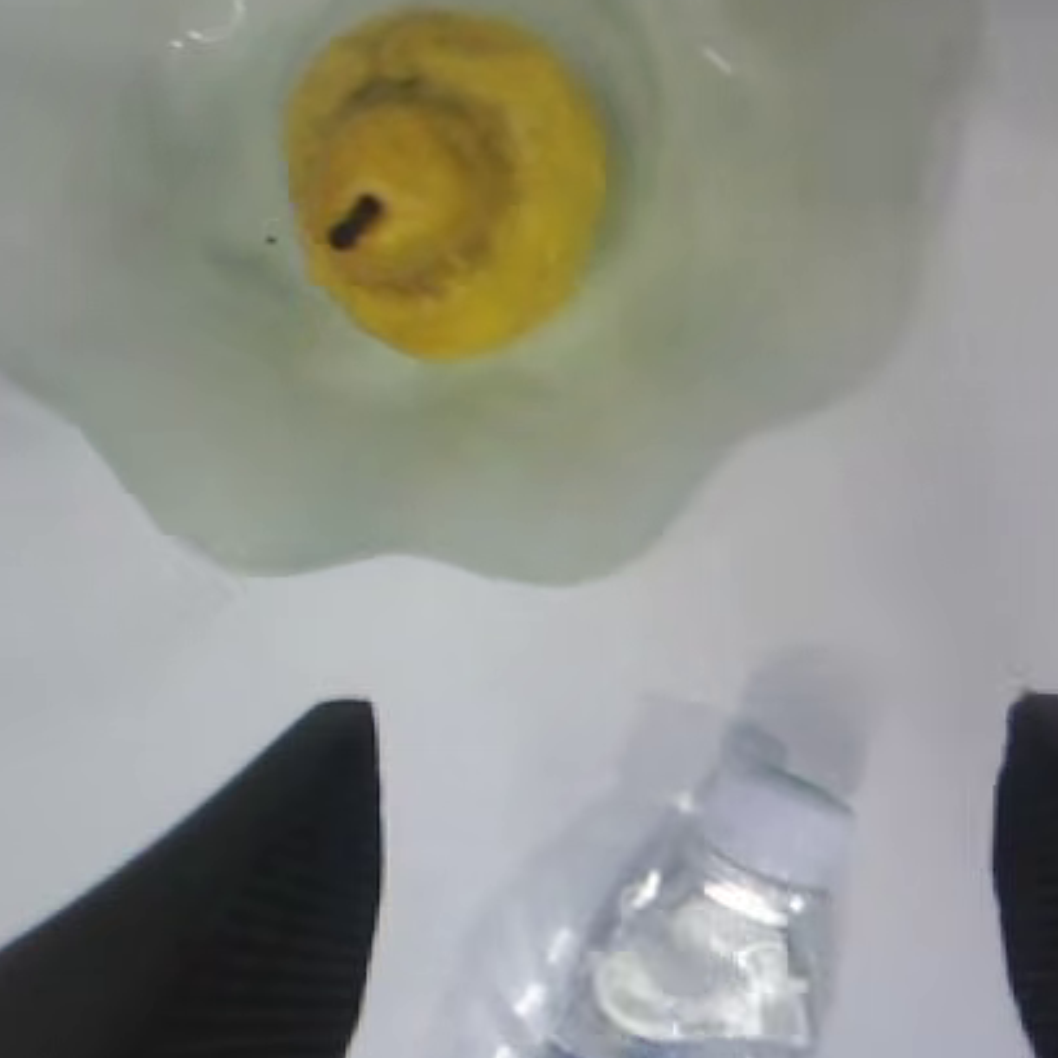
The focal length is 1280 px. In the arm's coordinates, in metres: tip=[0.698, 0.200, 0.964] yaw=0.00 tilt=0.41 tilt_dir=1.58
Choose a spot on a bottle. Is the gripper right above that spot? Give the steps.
Bottle: pixel (700, 986)
Where the gripper would land: (679, 618)
Offset right in the image ≈ 0.005 m
Offset up in the image ≈ -0.072 m
Image right, in the arm's axes = (cos(yaw), sin(yaw)) = (cos(0.00), sin(0.00)) = (1.000, 0.000)
Image up, in the arm's axes = (-sin(yaw), cos(yaw)) = (0.000, 1.000)
Move = offset right × image right + offset up × image up = 0.005 × (1.000, 0.000) + (-0.072) × (0.000, 1.000) = (0.005, -0.072) m
Goal = tip + move = (0.698, 0.200) + (0.005, -0.072) = (0.703, 0.128) m
Distance to move = √(0.005² + (-0.072)²) = 0.072 m
Lined up (within 0.02 m)? 0.072 ≥ 0.02, so no
